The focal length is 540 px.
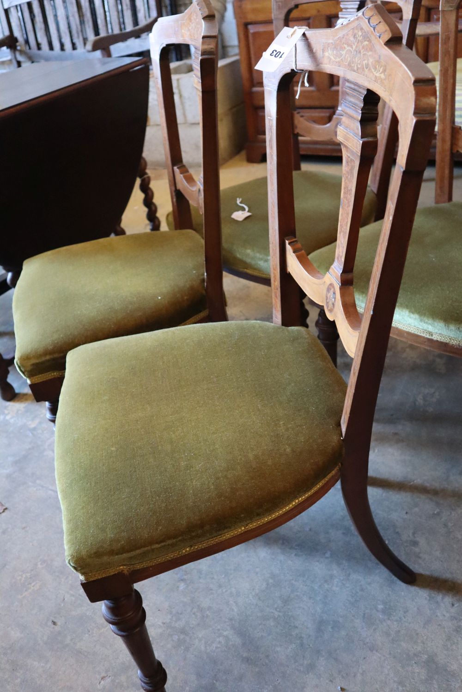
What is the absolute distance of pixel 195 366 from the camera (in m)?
0.86

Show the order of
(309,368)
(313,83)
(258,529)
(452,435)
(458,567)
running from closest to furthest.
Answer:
(258,529) < (309,368) < (458,567) < (452,435) < (313,83)

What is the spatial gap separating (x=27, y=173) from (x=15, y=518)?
981 mm

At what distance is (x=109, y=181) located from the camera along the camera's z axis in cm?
189

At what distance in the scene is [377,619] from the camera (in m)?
0.94

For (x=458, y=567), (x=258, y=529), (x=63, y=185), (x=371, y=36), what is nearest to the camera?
(x=371, y=36)

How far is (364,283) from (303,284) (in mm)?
154

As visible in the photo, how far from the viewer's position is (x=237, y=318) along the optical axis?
1.80m

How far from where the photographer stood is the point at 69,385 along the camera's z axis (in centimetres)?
88

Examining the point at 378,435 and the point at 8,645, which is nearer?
the point at 8,645

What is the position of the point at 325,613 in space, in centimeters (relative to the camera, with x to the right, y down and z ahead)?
(17, 48, 96)

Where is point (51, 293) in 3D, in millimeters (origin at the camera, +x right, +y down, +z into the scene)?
(-379, -111, 1138)

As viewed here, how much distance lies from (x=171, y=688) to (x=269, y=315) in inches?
44.6

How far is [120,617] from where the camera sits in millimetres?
700

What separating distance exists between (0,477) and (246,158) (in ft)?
8.09

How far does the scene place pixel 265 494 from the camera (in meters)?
0.69

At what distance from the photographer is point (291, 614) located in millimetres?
971

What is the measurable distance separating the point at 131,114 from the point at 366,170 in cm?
137

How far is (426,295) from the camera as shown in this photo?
36.5 inches

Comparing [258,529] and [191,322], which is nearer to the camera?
[258,529]

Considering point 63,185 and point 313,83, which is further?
point 313,83

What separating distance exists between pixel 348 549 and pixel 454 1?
3.65ft

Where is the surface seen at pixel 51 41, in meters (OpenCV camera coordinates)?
(-1.07, -1.83, 3.24)
